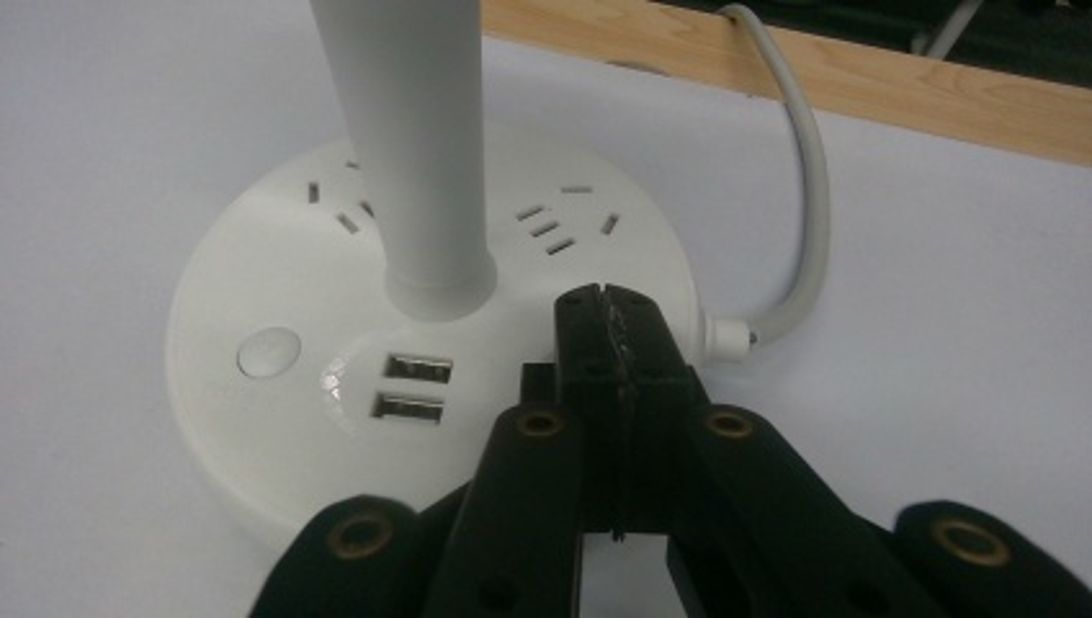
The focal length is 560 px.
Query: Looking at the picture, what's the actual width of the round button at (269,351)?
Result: about 0.5 inches
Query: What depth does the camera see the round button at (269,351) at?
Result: about 4.5 inches
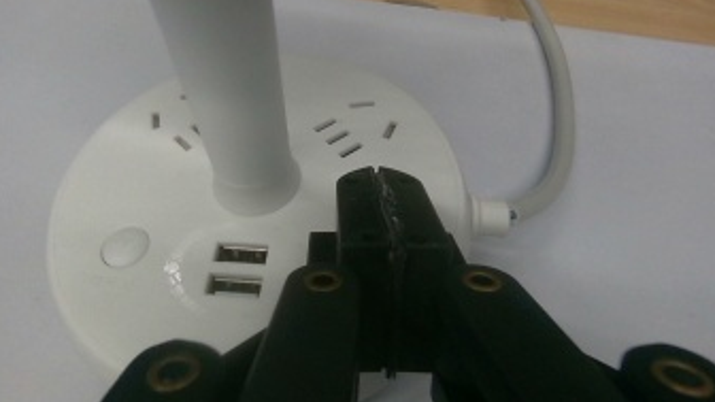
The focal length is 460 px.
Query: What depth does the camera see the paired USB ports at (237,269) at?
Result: about 4.5 inches
